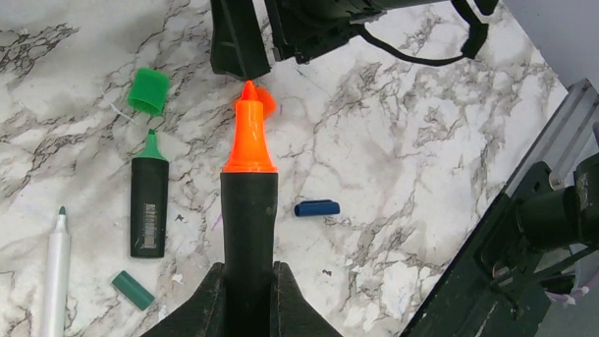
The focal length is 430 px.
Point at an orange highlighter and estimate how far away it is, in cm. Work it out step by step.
Location: (249, 171)
Opposite edges: (224, 252), (272, 252)
Span in the image = 272 - 224 = 48 px
Real span ≈ 1.4 cm
Distance = focal length × real span / span in the image = 430 × 1.4 / 48 = 12.5 cm
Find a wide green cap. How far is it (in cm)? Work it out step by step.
Location: (148, 89)
Opposite edges: (142, 111), (155, 71)
Span in the image = √((155 - 142)² + (111 - 71)²) = 42 px
Real span ≈ 3.3 cm
Distance = focal length × real span / span in the image = 430 × 3.3 / 42 = 33.8 cm
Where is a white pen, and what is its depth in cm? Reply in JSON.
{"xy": [50, 333], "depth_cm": 26.8}
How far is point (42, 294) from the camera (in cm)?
27.8
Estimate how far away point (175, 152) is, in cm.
34.2
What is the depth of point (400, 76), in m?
0.48
